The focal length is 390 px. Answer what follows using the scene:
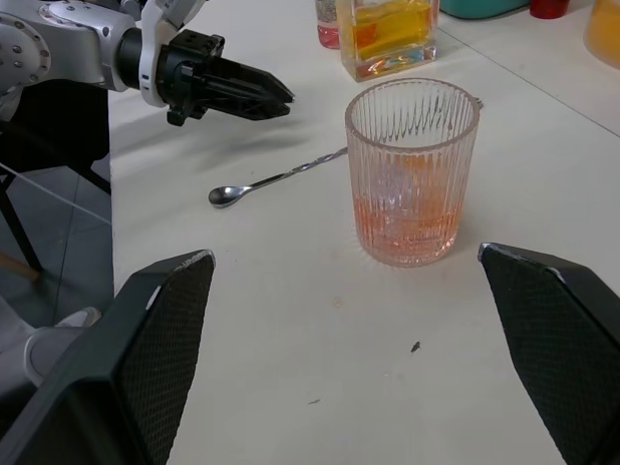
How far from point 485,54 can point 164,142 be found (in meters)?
0.34

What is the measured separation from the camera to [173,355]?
76mm

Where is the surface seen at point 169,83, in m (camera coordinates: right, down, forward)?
(-0.112, -0.118, 0.312)

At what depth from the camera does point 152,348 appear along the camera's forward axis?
67 millimetres

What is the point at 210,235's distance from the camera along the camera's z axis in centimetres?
29.7

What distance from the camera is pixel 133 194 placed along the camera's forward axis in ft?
1.11

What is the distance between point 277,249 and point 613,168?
248mm

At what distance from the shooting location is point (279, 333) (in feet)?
0.78

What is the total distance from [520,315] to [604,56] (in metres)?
0.41

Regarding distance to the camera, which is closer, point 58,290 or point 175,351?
point 175,351

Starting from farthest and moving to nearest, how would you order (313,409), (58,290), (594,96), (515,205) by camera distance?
(58,290) > (594,96) > (515,205) > (313,409)

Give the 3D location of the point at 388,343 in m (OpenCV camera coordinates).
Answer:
(0.044, 0.062, 0.223)

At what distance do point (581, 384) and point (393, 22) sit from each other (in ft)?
1.27

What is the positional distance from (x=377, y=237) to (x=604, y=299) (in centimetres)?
17.4

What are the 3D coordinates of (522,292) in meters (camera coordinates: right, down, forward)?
(0.046, 0.013, 0.085)

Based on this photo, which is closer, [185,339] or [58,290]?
[185,339]

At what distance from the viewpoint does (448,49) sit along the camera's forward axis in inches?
16.95

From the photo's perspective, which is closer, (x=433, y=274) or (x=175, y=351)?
(x=175, y=351)

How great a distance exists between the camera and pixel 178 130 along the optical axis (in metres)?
0.40

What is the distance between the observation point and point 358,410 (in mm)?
201

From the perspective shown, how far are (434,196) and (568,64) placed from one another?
0.29m

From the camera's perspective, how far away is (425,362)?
0.21 m

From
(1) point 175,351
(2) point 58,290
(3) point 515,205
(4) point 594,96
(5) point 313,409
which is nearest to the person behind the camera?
(1) point 175,351
